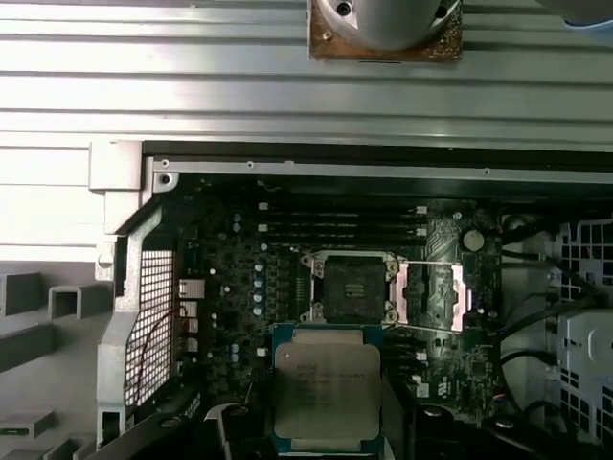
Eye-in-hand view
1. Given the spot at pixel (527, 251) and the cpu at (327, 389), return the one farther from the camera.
the spot at pixel (527, 251)
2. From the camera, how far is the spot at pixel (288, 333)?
154 millimetres
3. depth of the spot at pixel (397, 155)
220 millimetres
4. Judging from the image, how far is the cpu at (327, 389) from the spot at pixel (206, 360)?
242 millimetres
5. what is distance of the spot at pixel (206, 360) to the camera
362 millimetres
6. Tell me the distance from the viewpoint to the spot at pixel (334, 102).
397 millimetres
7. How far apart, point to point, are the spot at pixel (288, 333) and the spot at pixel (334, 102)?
303 millimetres
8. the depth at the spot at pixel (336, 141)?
395 millimetres
